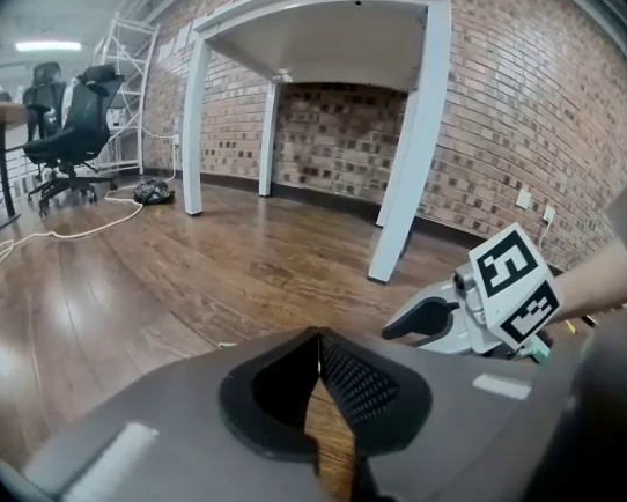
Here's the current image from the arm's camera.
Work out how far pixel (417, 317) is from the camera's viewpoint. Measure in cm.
20.0 centimeters.
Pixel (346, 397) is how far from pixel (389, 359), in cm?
3.8 centimeters.
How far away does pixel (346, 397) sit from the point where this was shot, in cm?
7.6 centimeters.
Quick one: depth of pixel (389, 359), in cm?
6.3 centimeters.
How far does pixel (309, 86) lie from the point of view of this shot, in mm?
730 millimeters.
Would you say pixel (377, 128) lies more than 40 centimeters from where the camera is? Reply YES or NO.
YES.
